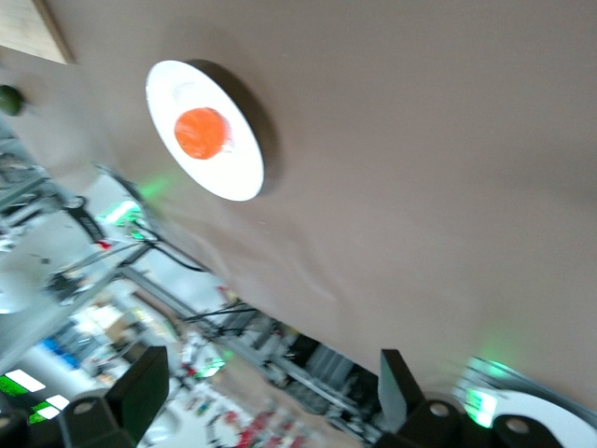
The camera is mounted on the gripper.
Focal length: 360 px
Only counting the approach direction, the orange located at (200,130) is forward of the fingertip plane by 349 millimeters.
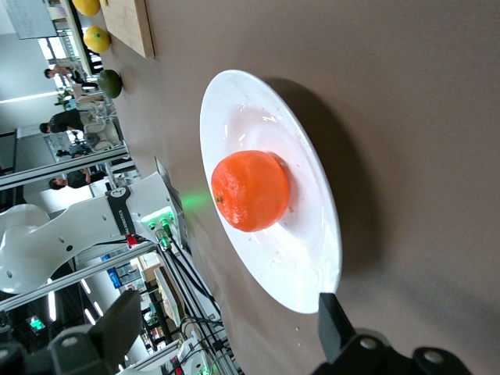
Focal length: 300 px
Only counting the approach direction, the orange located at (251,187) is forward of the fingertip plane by 82 millimeters.
